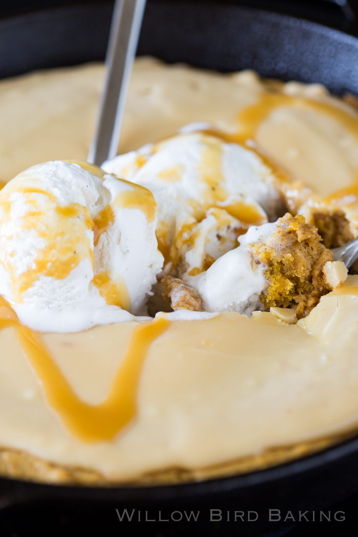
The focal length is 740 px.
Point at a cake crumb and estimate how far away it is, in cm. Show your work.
Location: (293, 265)
Opposite edges: (288, 213), (297, 318)
Apparent size = √((297 - 288)² + (318 - 213)²) = 105 px
True size ≈ 3.1 cm
Depth = focal length · true size / apparent size = 740 · 3.1 / 105 = 21.8 cm
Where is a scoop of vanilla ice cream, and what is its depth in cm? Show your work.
Location: (201, 180)
Opposite edges: (102, 165), (280, 193)
Apparent size = √((280 - 102)² + (193 - 165)²) = 180 px
True size ≈ 5.8 cm
Depth = focal length · true size / apparent size = 740 · 5.8 / 180 = 23.8 cm
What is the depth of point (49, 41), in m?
0.304
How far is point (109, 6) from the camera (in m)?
0.304
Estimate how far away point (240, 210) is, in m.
0.234
